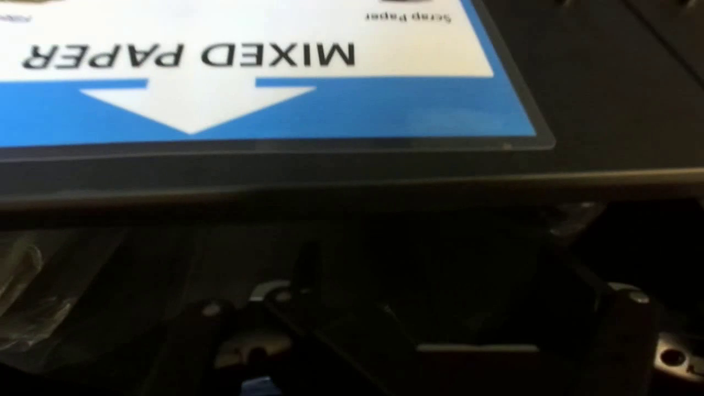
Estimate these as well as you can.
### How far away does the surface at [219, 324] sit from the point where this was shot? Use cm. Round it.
about 10 cm

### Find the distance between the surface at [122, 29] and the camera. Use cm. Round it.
about 19 cm

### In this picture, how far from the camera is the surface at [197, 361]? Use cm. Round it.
about 9 cm

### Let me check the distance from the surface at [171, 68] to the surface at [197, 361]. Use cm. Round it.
about 14 cm

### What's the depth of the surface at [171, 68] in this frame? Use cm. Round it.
about 18 cm

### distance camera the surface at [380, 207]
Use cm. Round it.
about 16 cm

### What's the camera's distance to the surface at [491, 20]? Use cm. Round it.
about 22 cm

